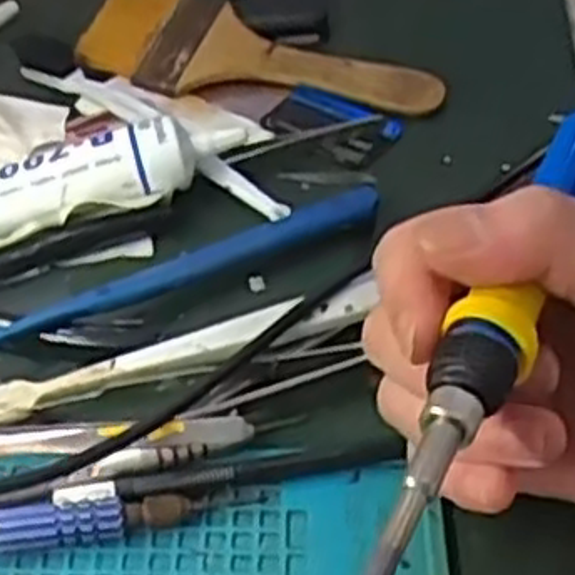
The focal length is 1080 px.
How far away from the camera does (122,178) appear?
405mm

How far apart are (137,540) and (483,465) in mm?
105

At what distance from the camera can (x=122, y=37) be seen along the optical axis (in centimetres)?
49.0

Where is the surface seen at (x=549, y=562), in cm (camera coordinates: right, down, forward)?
(7.3, 7.7, 30.4)

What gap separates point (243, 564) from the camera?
305 mm

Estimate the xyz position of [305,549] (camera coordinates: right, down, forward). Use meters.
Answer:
(0.005, 0.076, 0.310)

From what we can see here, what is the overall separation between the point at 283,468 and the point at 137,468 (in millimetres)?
44

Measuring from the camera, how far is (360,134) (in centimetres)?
44.8

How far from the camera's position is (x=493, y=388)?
9.70 inches

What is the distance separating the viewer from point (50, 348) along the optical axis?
0.37 m

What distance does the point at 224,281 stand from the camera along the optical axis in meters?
0.39

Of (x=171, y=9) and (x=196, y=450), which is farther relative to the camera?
(x=171, y=9)

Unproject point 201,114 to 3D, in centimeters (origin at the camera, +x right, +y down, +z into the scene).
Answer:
(-3.7, -7.4, 46.9)

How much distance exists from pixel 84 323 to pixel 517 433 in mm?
167

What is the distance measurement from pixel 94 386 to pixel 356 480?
0.09 metres

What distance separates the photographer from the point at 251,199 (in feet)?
1.39

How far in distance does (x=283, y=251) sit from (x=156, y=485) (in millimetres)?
111

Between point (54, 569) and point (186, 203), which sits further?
point (186, 203)

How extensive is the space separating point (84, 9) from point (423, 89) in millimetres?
212

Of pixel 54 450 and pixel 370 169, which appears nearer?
pixel 54 450

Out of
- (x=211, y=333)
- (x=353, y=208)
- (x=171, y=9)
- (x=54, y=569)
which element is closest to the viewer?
(x=54, y=569)

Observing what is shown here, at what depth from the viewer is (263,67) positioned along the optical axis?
0.48 m

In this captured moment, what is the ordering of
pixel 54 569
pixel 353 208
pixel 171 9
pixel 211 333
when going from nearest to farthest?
pixel 54 569
pixel 211 333
pixel 353 208
pixel 171 9
